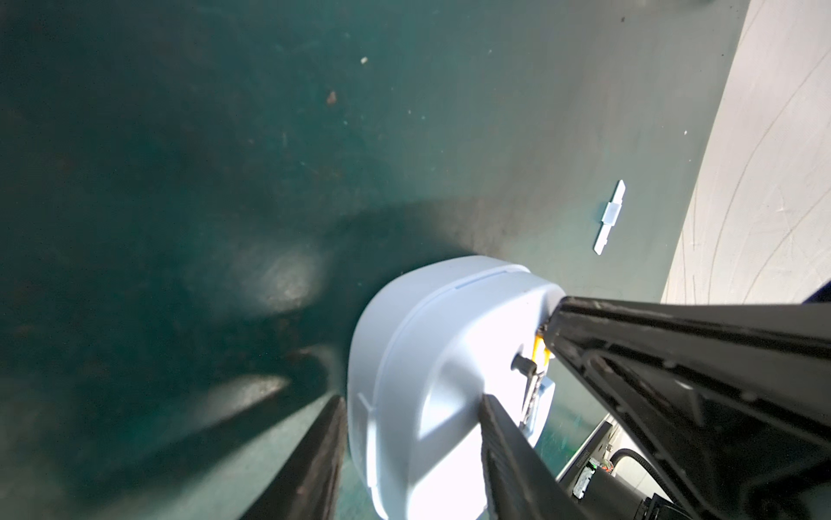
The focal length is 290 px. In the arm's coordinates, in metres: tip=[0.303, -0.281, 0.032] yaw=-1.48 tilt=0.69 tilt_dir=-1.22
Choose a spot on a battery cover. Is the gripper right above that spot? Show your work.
Battery cover: at (610, 216)
Going straight down, the gripper lands at: (412, 416)
Offset right in the image ~ 0.216 m
Offset up in the image ~ 0.033 m
Image right, in the arm's axes = (cos(yaw), sin(yaw)) = (cos(-1.48), sin(-1.48)) = (0.091, -0.996)
Image up, in the arm's axes = (-sin(yaw), cos(yaw)) = (0.996, 0.091)
Move = offset right * image right + offset up * image up = 0.216 * (0.091, -0.996) + 0.033 * (0.996, 0.091) = (0.053, -0.212) m
Goal = tip + move = (0.303, -0.281) + (0.053, -0.212) = (0.356, -0.493) m
Distance to move = sqrt(0.053**2 + (-0.212)**2) = 0.219 m
Lined up (within 0.02 m)? 0.219 >= 0.02, so no
